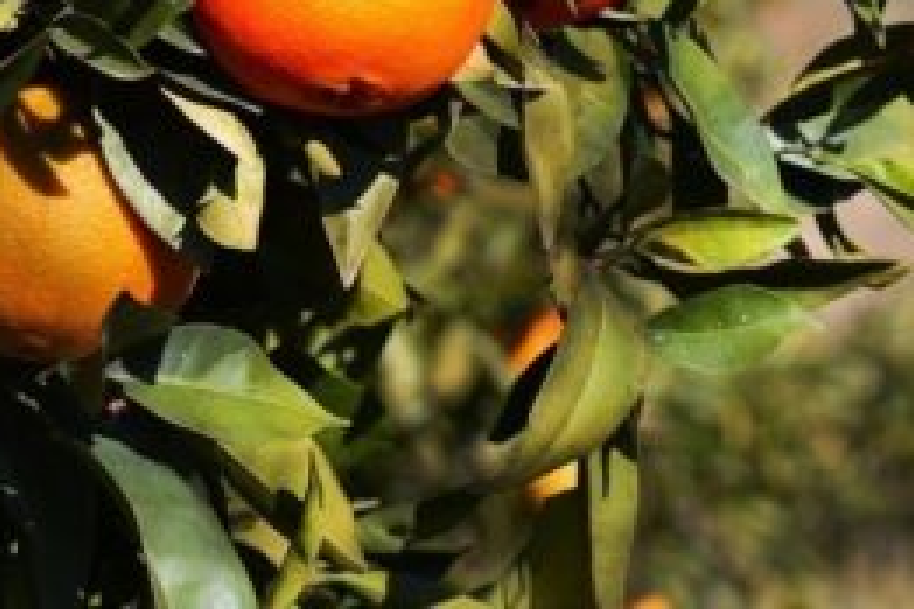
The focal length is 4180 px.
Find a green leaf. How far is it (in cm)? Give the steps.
Location: (222, 390)
Endpoints: (120, 362), (341, 425)
Size in the image = √((341 − 120)² + (425 − 362)²) = 230 px
True size ≈ 5.9 cm
Distance from the camera = focal length × true size / size in the image = 4180 × 5.9 / 230 = 107.2 cm
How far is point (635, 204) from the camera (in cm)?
117.4
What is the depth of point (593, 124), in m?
1.127
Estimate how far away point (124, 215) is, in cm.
105.0
